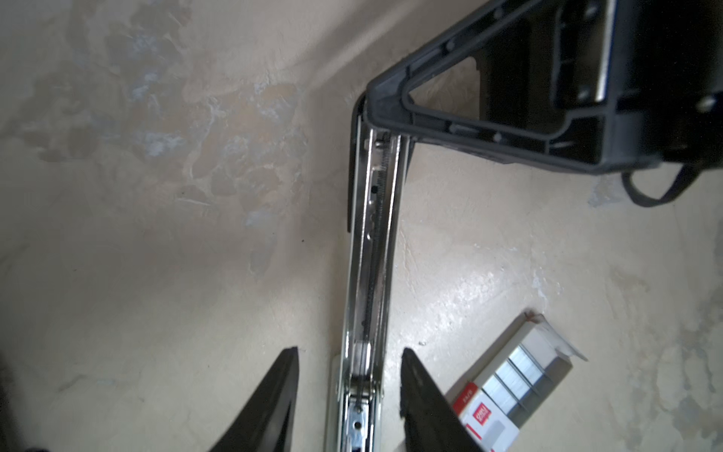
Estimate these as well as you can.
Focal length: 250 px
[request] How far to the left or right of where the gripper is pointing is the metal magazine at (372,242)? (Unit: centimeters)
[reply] right by 1.4 cm
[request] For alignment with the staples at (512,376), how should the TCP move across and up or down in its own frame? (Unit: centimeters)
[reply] right by 11.1 cm, then down by 7.5 cm
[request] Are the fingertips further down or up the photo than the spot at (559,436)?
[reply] up
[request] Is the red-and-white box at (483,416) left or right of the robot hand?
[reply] right
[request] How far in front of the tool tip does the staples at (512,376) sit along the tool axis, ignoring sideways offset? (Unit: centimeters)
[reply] 4.3 cm
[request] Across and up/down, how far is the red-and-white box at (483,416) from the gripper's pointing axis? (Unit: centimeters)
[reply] right by 8.9 cm, then down by 9.2 cm
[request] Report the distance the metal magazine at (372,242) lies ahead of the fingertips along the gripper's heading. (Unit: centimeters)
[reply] 5.0 cm
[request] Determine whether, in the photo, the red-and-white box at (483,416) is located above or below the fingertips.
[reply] below
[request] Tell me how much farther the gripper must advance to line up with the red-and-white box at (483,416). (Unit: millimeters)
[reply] 29 mm
